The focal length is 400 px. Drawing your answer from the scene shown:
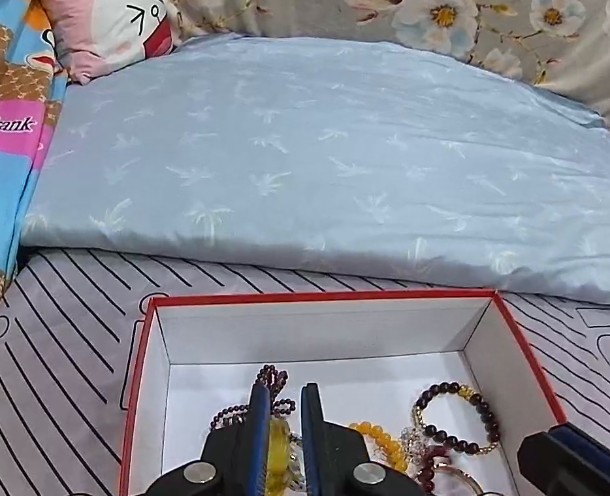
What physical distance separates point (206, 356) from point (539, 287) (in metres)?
0.30

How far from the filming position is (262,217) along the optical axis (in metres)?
0.34

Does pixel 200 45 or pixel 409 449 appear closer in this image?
pixel 409 449

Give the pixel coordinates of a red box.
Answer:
(516, 340)

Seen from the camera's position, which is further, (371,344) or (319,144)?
(319,144)

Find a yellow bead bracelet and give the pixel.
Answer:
[276, 454]

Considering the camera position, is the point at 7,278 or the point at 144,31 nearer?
the point at 7,278

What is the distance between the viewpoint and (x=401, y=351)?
0.28 meters

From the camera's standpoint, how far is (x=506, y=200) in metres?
0.43

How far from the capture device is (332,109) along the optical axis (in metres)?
0.58

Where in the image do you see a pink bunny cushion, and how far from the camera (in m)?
(107,9), 0.624 m

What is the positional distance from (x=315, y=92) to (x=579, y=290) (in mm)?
496

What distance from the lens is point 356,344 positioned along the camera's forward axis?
0.26 meters

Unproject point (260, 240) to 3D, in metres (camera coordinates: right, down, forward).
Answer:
(-0.035, -0.006, 0.321)

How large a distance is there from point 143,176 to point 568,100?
1.12 m

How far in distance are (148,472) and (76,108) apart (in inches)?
22.38

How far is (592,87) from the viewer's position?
855mm

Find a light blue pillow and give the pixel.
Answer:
(349, 161)

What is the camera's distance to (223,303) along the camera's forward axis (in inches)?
8.92

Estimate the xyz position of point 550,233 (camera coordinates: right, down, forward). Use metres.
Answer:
(0.274, -0.023, 0.389)

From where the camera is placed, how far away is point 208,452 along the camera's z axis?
8.4 centimetres
